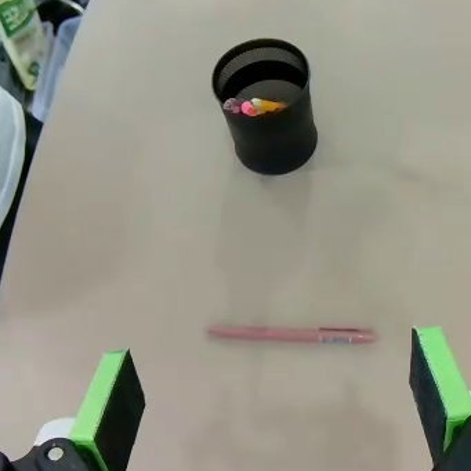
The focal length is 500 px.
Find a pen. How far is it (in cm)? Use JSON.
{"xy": [292, 334], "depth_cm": 41.1}
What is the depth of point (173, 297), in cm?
44.3
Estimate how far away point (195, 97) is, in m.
0.530
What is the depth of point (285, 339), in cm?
41.3
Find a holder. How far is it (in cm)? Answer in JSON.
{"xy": [265, 111], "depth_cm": 38.4}
